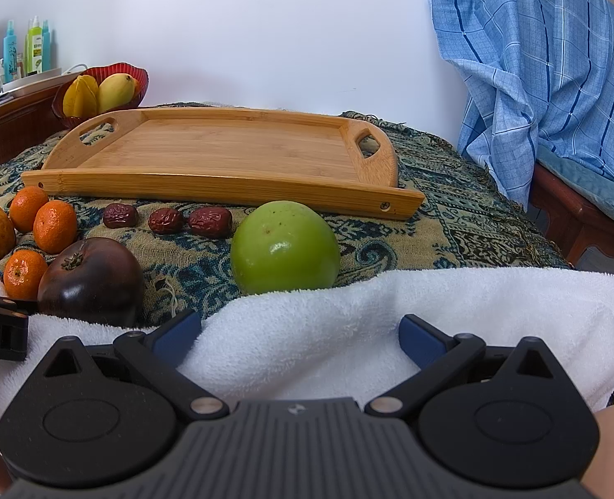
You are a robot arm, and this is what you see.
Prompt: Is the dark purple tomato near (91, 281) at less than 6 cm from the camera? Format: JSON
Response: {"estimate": false}

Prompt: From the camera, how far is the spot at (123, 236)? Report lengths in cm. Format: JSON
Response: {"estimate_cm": 18.5}

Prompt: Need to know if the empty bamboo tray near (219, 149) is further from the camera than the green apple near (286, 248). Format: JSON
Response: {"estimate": true}

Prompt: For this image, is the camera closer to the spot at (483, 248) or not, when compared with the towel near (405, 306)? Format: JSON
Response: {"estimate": false}

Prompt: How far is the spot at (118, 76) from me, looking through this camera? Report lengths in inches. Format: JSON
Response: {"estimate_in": 16.7}

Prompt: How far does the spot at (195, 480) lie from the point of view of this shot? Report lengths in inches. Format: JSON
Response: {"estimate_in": 1.4}

